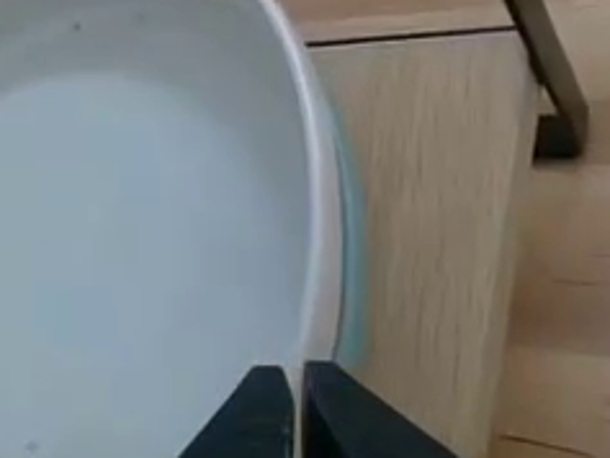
[request] Looking at this photo, would you say pixel (600,351) is nearer to the camera than pixel (485,117)? Answer yes or no.
[reply] no
[request] Give me the depth of pixel (104,147).
[reply] 194 millimeters from the camera.
[request] pixel (93,24) vs pixel (539,81), which is further away
[reply] It's pixel (93,24).
[request] From where this photo was taken, how far away is pixel (34,150)?
[reply] The depth is 205 millimeters.
[request] please estimate depth for pixel (575,147)
[reply] Pixel (575,147) sits about 203 millimeters away.
[request] Estimate how far pixel (539,81) lies from pixel (575,147) in the physical scene.
[reply] 36 millimeters
